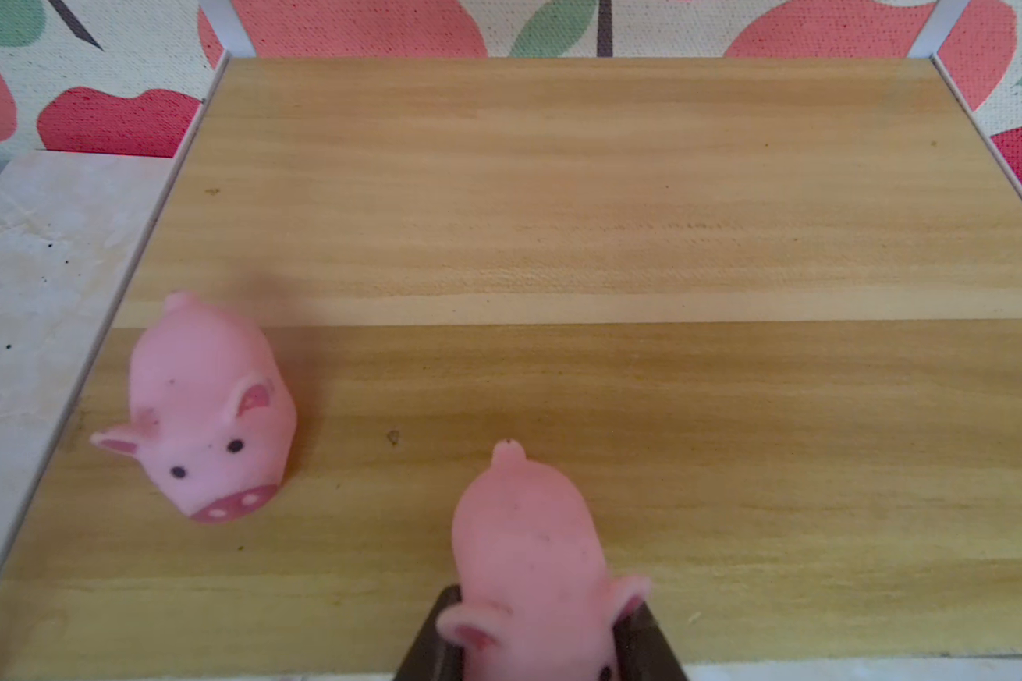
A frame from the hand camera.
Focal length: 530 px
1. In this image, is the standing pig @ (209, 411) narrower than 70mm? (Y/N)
Y
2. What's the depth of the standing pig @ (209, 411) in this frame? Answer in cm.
About 11.0cm from the camera.
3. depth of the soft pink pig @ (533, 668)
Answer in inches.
3.1in or so.
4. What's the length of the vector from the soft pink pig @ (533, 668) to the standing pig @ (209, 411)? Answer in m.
~0.081m
